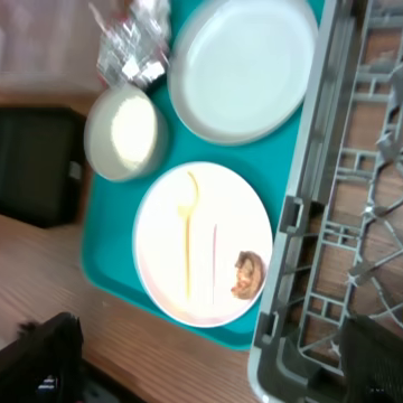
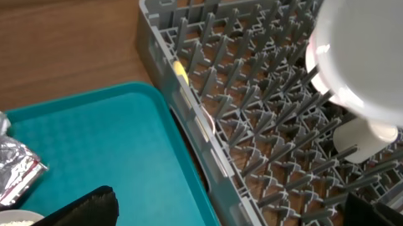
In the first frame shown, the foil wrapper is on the left.
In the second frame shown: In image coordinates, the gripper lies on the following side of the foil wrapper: right.
